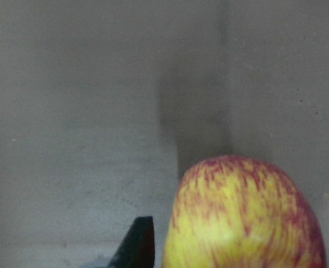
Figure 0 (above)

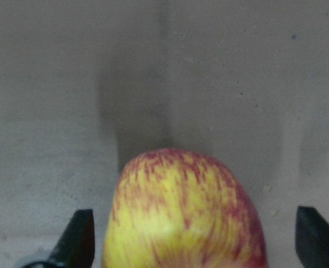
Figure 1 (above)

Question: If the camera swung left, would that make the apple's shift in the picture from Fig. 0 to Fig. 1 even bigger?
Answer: no

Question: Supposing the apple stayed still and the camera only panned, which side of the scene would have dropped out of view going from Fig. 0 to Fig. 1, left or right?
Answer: left

